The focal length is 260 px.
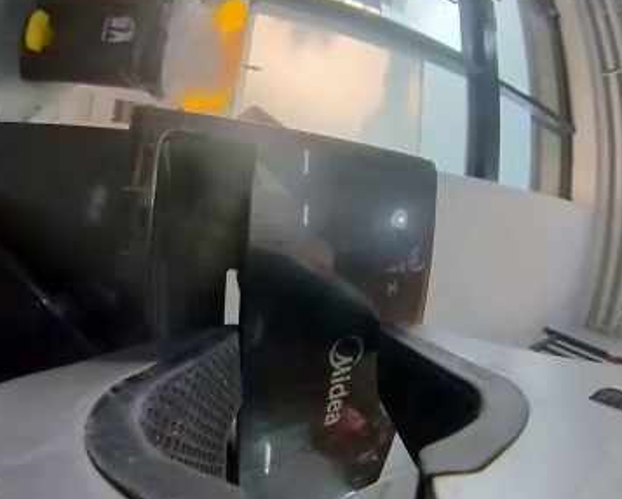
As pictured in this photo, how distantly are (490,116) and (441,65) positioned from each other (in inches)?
22.21

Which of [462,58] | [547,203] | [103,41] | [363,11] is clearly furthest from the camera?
[547,203]

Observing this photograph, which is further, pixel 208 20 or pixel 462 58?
pixel 462 58

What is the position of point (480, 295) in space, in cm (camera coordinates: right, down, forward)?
(113.5, 34.8, 165.2)

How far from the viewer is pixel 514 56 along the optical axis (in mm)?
1777

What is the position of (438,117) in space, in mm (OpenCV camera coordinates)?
(936, -918, 1642)

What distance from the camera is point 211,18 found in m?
0.561

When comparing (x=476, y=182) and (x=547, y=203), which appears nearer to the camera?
(x=476, y=182)

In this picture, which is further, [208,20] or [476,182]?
[476,182]

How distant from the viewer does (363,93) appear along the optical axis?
4.685 ft

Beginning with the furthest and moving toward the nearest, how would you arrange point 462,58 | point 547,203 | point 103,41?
point 547,203 → point 462,58 → point 103,41

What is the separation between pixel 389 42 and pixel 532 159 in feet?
6.464

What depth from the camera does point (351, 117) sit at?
144.5cm

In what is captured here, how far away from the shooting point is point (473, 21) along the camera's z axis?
4.876 ft

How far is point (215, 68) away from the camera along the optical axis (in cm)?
62.4

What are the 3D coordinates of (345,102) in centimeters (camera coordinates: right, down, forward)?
(21.7, -87.5, 140.9)

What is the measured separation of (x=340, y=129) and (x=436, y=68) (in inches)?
38.26

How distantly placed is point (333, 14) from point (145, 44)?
49.83 inches

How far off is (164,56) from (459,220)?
1596 mm

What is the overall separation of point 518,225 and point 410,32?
1.578 m

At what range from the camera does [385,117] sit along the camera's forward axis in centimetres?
151.5

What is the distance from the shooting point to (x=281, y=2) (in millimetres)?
1089

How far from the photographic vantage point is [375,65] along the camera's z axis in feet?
4.610
